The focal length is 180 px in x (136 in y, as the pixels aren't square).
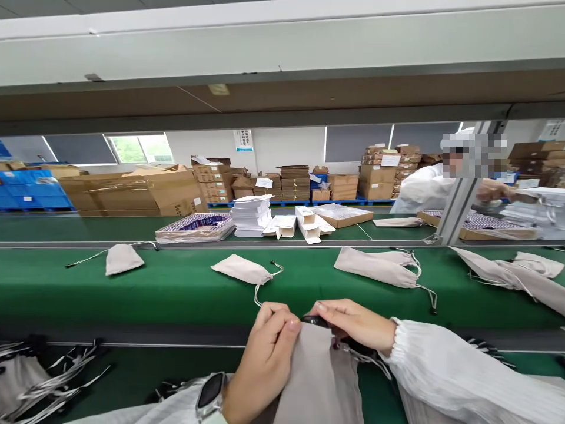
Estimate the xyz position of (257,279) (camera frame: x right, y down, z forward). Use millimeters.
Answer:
(-55, 202, 417)

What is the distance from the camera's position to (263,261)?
20.75 inches

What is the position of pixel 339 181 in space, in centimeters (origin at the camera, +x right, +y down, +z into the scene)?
(100.0, -69.7, 316.6)

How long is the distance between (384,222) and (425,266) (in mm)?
297

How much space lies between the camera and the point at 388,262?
1.387ft

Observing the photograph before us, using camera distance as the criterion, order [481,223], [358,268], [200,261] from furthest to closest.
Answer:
[481,223], [200,261], [358,268]

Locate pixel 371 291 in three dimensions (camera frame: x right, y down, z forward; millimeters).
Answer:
(196, 232, 388)

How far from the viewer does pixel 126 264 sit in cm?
55.2

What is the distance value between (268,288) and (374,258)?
271mm

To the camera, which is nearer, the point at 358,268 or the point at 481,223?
the point at 358,268

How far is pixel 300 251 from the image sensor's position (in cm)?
57.2

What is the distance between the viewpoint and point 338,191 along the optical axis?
10.599 feet

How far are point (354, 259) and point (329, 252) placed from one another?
0.110m

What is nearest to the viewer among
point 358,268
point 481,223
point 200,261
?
point 358,268

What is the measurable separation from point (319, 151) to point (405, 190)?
3.847 metres

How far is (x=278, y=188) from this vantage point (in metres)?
3.406

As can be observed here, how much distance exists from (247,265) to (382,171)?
3.420 m

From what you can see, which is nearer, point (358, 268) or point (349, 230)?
point (358, 268)

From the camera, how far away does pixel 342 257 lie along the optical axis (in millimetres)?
472

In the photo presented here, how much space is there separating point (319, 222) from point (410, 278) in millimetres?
359

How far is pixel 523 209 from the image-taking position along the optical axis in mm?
618

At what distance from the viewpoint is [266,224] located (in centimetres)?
69.9
